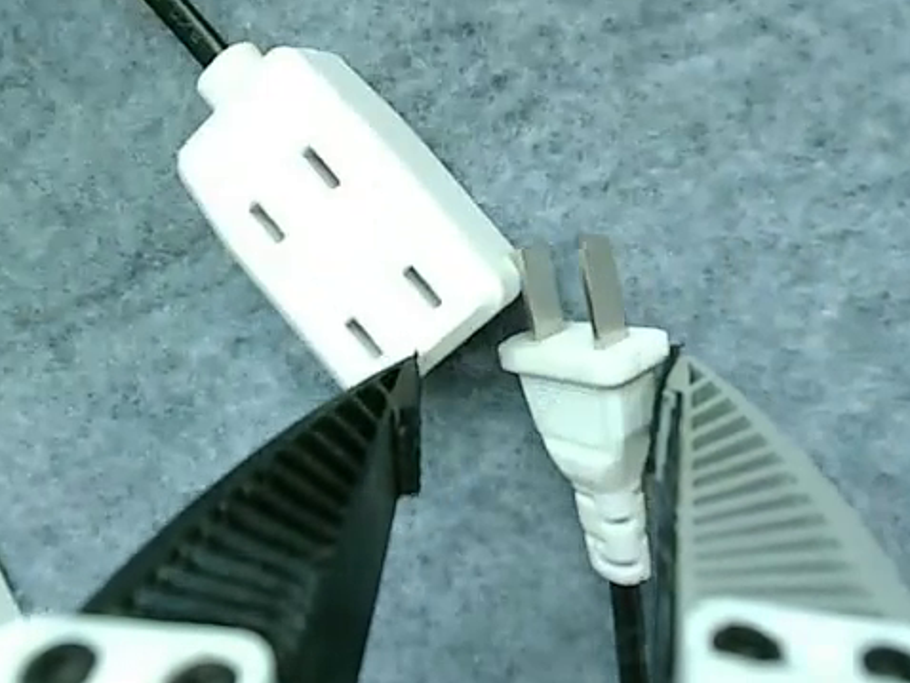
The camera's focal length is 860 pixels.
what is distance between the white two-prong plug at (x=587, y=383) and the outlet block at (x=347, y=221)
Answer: roughly 41 mm
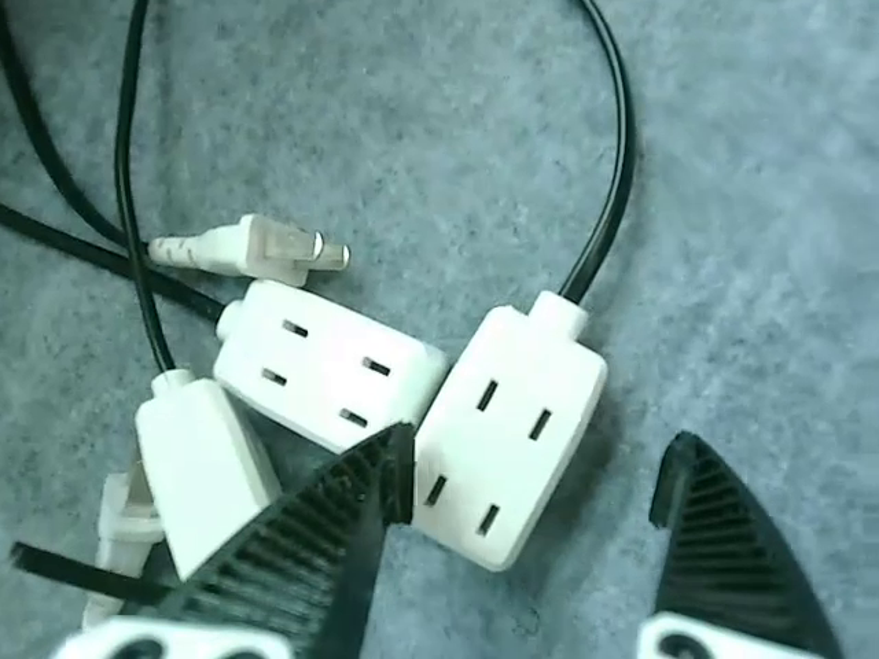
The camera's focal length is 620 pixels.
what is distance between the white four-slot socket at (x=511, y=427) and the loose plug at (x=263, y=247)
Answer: roughly 80 mm
